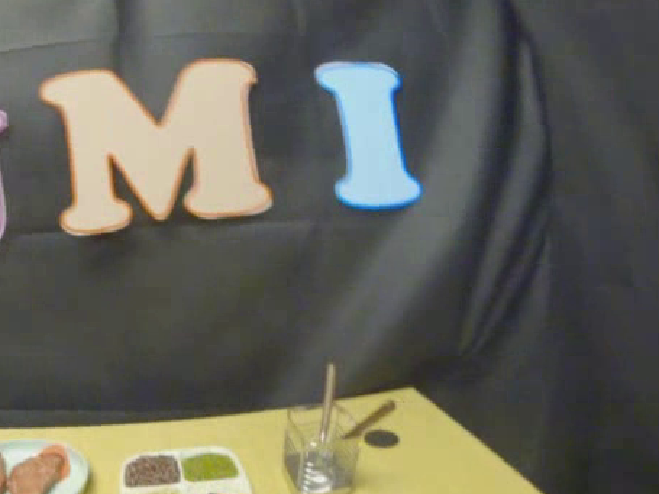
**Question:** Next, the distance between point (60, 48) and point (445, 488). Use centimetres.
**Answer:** 101.5 cm

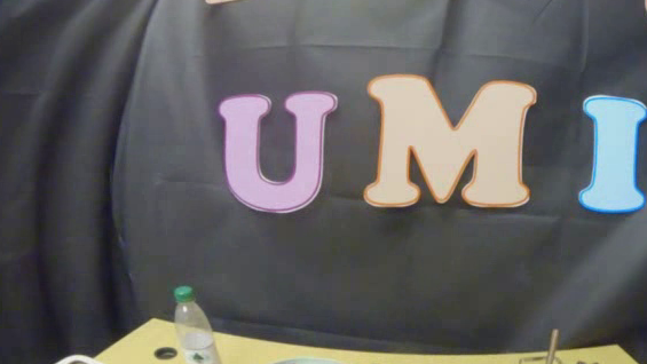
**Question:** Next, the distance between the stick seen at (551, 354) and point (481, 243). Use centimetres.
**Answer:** 35.9 cm

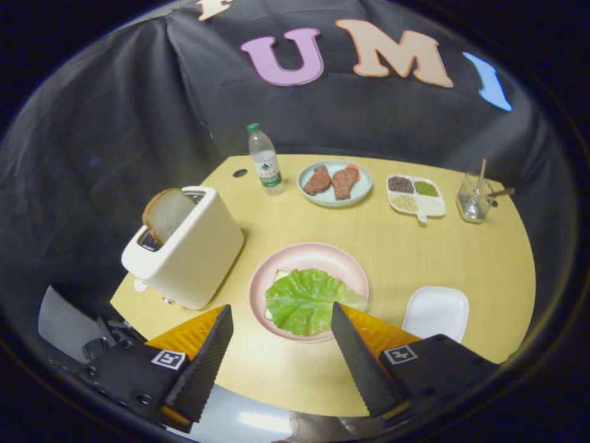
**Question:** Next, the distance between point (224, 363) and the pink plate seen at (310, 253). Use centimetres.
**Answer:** 29.4 cm

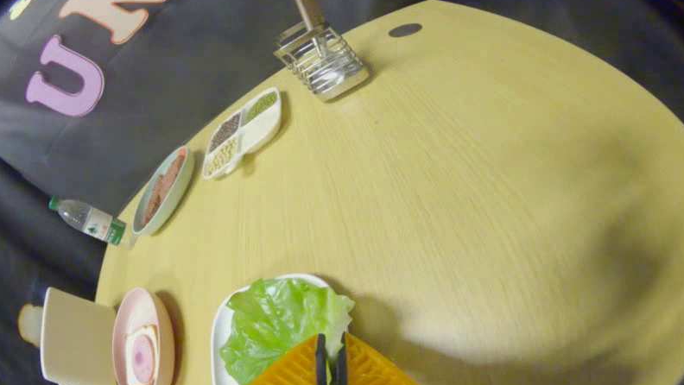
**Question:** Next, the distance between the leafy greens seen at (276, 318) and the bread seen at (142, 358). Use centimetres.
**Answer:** 28.8 cm

